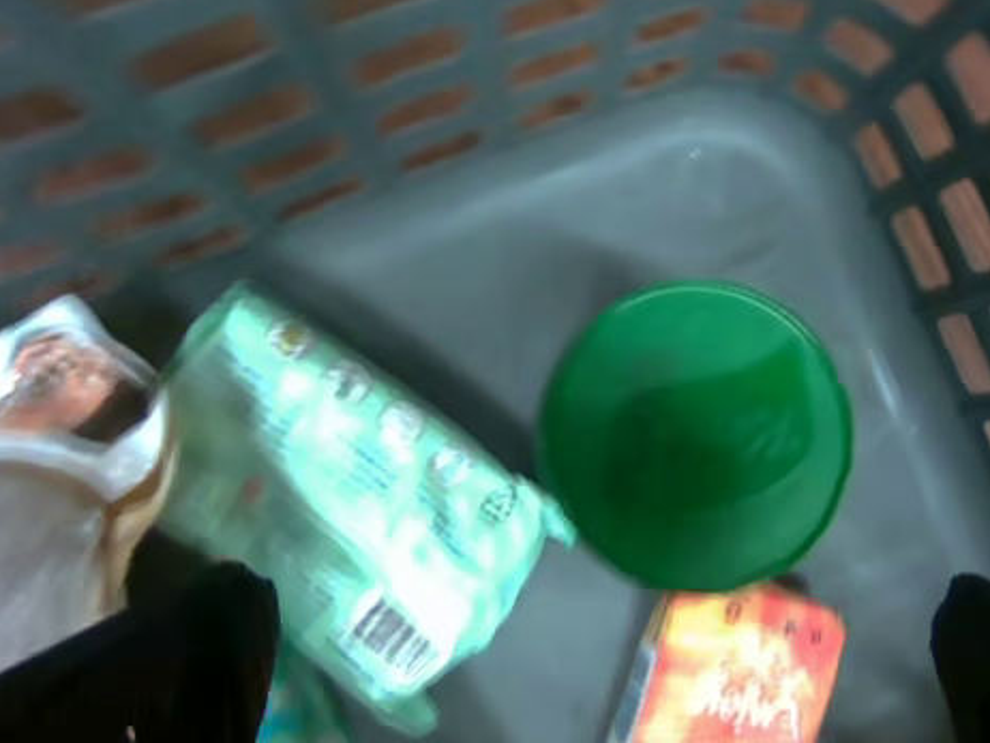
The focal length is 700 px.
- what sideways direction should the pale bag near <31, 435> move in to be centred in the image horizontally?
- right
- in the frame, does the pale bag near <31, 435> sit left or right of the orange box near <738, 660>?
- left
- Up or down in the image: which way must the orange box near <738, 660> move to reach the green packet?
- up
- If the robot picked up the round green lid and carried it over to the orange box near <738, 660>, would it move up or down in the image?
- down
